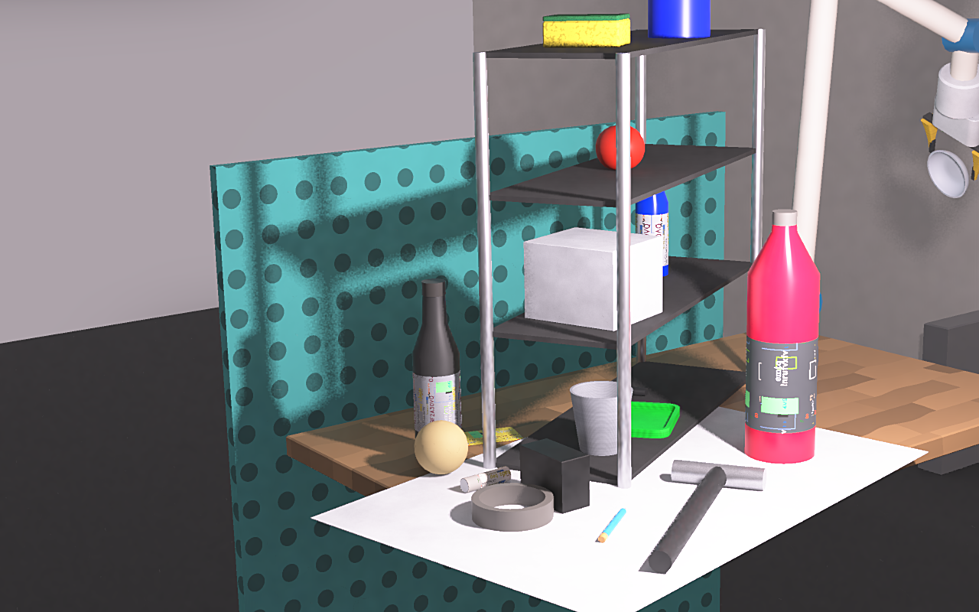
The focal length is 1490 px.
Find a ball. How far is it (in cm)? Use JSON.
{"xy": [440, 447], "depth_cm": 181.2}
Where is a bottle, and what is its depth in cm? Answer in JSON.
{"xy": [782, 347], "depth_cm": 182.1}
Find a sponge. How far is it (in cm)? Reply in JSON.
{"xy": [586, 30], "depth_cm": 178.6}
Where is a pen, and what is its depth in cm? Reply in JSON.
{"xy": [612, 525], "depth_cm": 164.6}
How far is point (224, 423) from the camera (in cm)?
486.1
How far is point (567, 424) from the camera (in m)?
2.009
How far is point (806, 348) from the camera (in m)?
1.827
